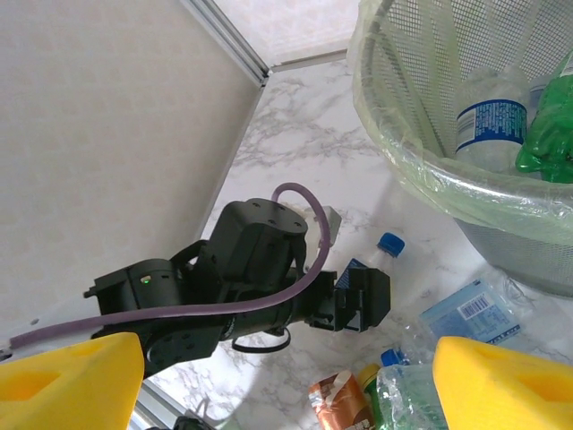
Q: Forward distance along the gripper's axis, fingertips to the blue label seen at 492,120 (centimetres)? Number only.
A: 24.4
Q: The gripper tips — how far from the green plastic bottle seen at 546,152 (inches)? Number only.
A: 10.8
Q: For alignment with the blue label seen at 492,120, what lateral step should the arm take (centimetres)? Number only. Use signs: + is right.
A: 17.6
